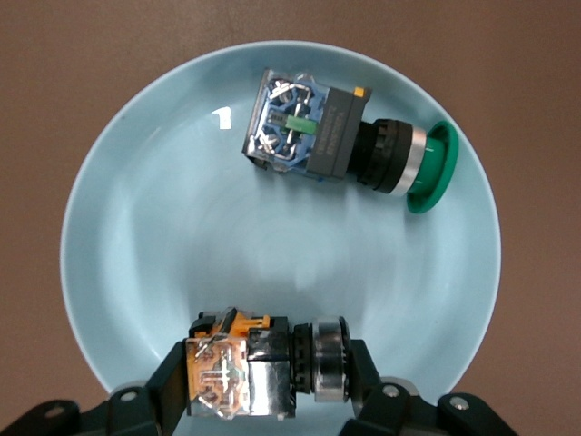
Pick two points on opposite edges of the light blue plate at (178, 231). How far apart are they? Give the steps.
Real span ≈ 17.7 cm
Edge pixels: (66, 211), (498, 226)
Span in pixels = √((498 − 66)² + (226 − 211)²) = 432 px
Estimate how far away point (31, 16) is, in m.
0.148
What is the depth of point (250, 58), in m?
0.140
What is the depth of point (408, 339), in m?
0.174
